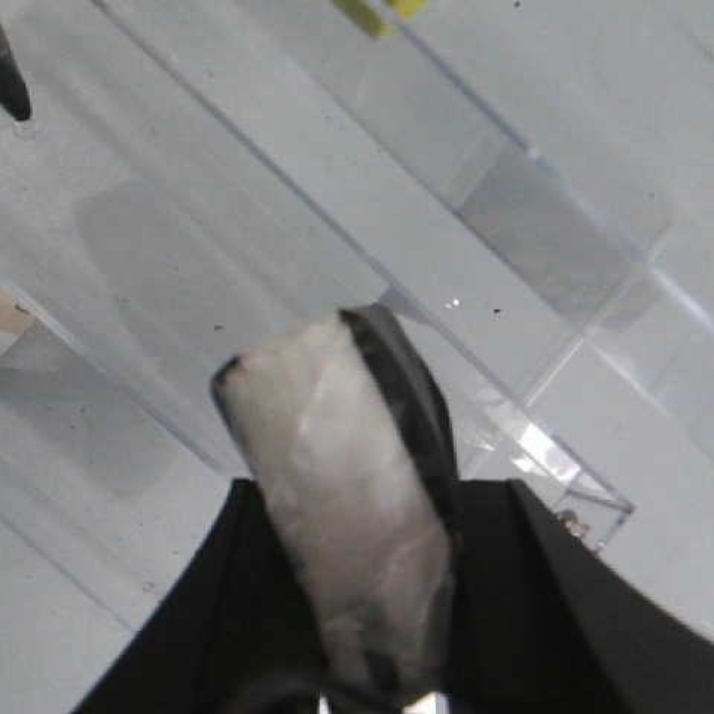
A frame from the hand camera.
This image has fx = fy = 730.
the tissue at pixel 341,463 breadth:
2.5 centimeters
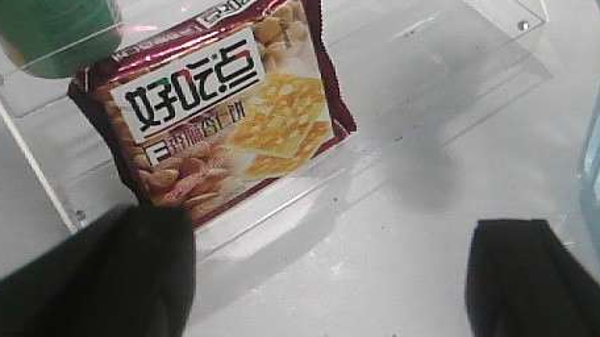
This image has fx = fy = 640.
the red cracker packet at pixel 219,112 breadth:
13.5 centimeters
